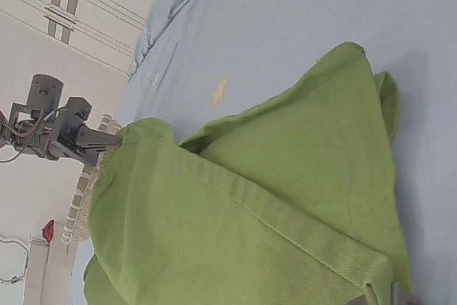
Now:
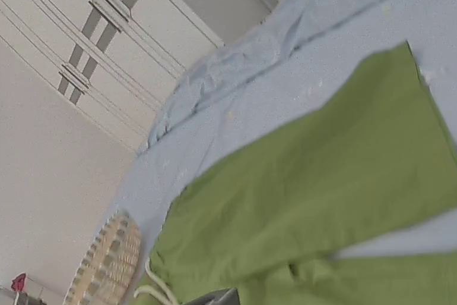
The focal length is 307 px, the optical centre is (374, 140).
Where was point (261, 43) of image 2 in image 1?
out of view
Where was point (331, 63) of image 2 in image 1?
out of view
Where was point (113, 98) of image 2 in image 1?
[103, 27]
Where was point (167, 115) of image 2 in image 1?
[148, 28]
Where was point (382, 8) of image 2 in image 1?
out of view
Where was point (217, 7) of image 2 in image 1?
out of view
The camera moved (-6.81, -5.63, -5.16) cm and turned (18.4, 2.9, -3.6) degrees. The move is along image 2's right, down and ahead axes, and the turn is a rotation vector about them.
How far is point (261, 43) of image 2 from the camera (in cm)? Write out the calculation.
Match in image 1: out of view, so can't triangulate
Estimated depth ≈ 76.2 cm
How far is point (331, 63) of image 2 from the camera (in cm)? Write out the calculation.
Match in image 1: out of view, so can't triangulate
Estimated depth ≈ 53.4 cm
